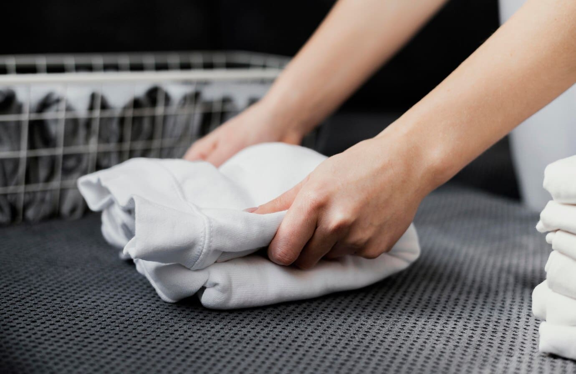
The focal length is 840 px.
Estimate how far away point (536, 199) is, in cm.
95.2
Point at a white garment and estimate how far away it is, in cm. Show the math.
Location: (219, 228)
Edges: (83, 194), (403, 268)
Size in the image = sqrt((403 - 83)^2 + (268 - 194)^2) = 328 px
Real size ≈ 25.8 cm
Distance from the camera = focal length * real size / size in the image = 840 * 25.8 / 328 = 66.1 cm
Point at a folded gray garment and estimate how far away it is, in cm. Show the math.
Location: (49, 162)
Edges: (48, 216), (58, 95)
Size in the image = sqrt((58 - 48)^2 + (216 - 95)^2) = 121 px
Real size ≈ 12.1 cm
Distance from the camera = focal length * real size / size in the image = 840 * 12.1 / 121 = 84.0 cm
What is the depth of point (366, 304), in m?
0.675
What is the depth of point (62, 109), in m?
0.827
